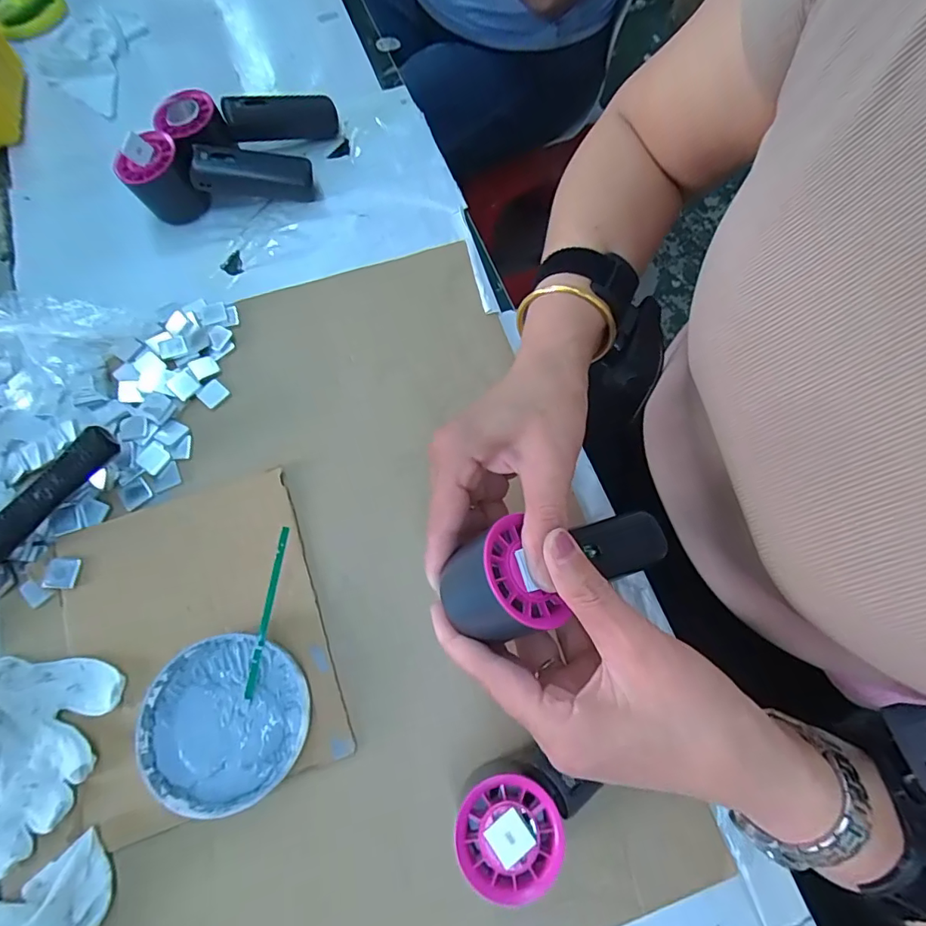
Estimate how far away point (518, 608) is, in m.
0.263
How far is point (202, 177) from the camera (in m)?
0.428
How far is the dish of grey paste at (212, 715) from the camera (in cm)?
31.8
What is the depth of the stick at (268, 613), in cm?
32.6
